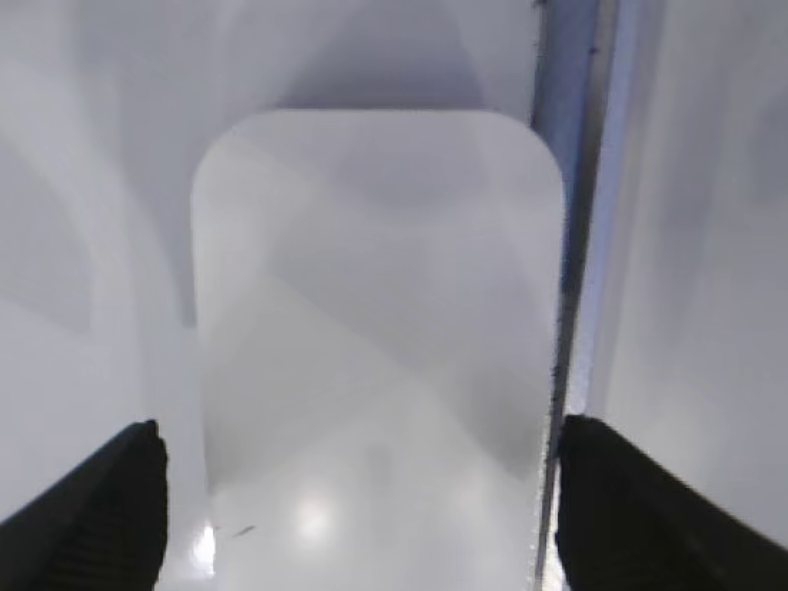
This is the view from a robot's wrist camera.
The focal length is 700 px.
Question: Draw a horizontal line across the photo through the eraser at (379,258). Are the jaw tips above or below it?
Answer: below

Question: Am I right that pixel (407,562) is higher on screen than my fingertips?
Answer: no

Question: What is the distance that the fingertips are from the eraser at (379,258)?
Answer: 36 mm

